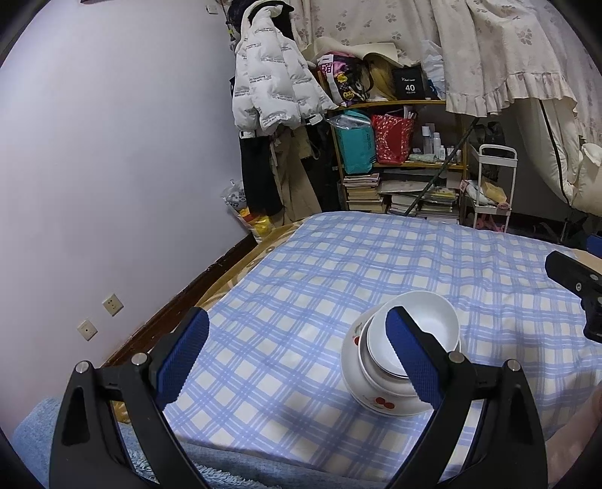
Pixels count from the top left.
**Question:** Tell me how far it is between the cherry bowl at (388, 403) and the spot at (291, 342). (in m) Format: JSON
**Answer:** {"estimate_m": 0.190}

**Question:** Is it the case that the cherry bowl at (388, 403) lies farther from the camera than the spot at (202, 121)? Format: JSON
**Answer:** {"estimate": false}

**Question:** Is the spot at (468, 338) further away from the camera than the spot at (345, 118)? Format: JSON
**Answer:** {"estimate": false}

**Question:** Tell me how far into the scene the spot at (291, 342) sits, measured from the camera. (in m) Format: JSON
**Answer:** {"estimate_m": 0.367}

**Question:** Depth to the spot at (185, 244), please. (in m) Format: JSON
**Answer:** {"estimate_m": 1.169}

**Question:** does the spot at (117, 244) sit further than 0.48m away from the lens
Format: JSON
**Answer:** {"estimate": true}

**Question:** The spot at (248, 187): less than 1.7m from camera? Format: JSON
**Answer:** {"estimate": true}

